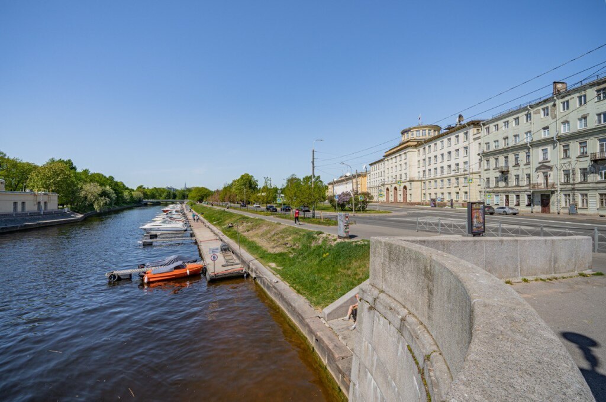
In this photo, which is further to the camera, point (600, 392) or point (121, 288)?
point (121, 288)

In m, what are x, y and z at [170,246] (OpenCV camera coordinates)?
(-15.82, 5.49, 35.97)

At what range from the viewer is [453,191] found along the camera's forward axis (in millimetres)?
61688

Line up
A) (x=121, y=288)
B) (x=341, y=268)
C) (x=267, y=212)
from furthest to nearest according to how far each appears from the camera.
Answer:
(x=267, y=212), (x=121, y=288), (x=341, y=268)

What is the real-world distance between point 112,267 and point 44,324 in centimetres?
1157

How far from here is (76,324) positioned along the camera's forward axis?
14.2m

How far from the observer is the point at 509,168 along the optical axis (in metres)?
48.2

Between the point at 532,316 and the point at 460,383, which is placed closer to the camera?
the point at 460,383

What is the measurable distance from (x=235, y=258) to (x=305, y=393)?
1710 centimetres

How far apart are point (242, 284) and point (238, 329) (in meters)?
6.51

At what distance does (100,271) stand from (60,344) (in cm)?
1295

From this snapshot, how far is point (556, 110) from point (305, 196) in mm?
36283

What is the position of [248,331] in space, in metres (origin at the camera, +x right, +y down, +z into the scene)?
(-2.29, 5.55, 12.73)

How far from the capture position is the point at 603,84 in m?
35.0

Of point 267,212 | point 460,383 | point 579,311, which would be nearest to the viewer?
point 460,383

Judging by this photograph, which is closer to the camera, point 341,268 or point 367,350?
point 367,350

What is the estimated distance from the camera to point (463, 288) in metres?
3.41

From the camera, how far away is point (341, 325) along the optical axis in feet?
33.5

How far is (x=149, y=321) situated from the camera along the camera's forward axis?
1437 centimetres

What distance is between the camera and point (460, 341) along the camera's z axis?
11.0ft

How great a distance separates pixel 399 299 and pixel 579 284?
6.17 meters

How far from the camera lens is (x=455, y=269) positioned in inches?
152

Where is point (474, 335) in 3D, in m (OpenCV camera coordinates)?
(1.46, 1.15, 2.56)
